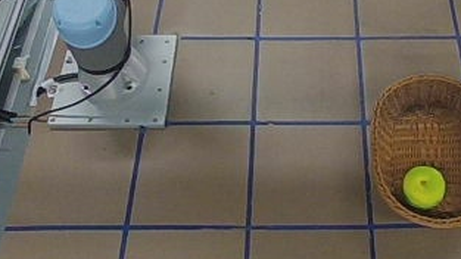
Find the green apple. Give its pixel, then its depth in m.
(424, 187), 1.010 m
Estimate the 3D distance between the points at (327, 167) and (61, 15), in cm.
59.2
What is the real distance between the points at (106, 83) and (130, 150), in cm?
15.1
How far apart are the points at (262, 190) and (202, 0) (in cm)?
54.8
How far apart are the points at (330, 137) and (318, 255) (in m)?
0.263
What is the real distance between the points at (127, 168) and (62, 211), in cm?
14.9
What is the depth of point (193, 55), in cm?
127.6
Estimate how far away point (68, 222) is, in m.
1.067
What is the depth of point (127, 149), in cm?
115.2
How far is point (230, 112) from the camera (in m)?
1.195
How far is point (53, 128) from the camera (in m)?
1.175
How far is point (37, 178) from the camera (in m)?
1.117
